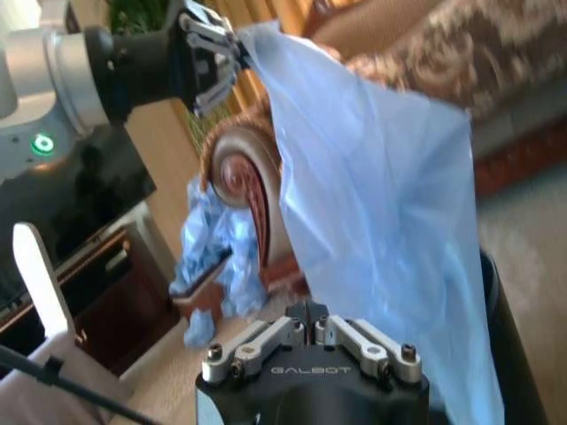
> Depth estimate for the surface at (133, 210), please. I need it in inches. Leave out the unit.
89.8
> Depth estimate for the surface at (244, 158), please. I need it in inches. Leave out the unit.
42.5
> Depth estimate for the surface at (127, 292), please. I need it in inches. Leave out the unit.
76.1
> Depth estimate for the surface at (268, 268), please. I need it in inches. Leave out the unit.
47.4
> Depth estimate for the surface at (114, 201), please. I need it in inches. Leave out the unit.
81.2
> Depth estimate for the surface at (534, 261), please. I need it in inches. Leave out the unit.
26.1
